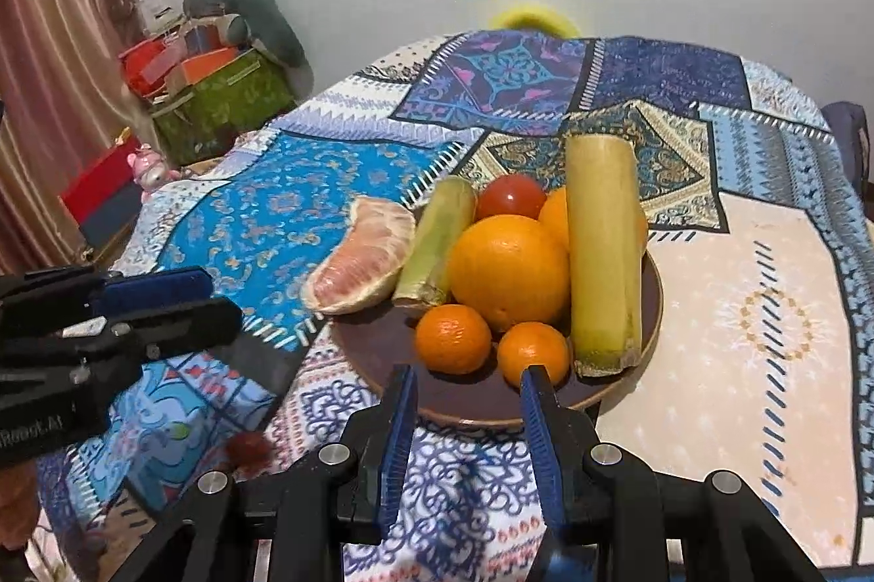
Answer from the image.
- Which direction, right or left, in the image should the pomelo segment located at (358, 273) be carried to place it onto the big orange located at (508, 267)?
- Right.
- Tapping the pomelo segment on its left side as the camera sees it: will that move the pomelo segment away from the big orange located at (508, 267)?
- No.
